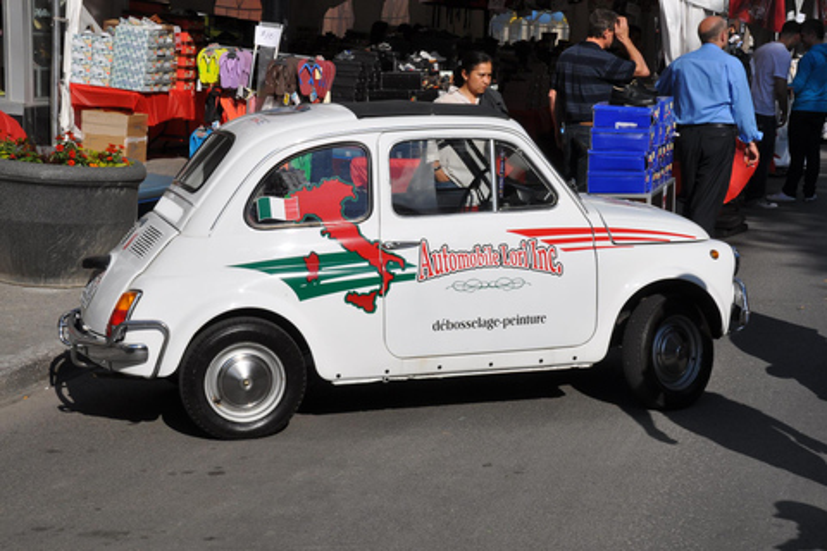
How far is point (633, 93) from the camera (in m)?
9.438
